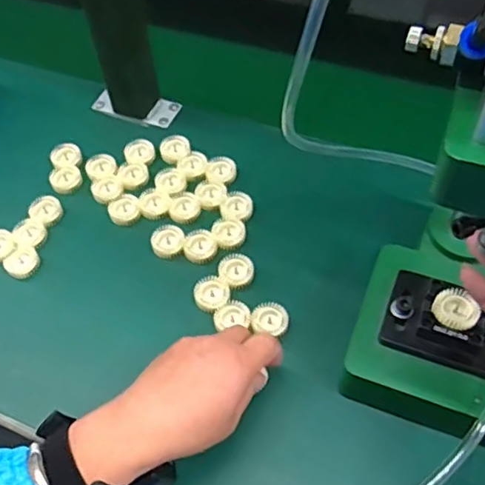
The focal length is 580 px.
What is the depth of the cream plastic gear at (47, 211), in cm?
58.5
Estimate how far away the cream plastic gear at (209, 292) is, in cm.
51.5
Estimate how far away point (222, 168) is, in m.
0.59
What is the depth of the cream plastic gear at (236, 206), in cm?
56.9
